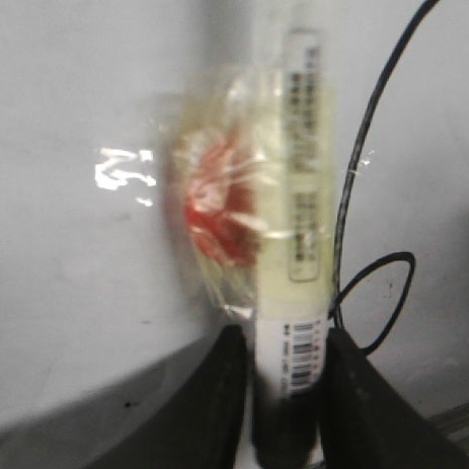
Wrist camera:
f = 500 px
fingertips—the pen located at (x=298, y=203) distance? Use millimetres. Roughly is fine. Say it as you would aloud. Forty-two millimetres.
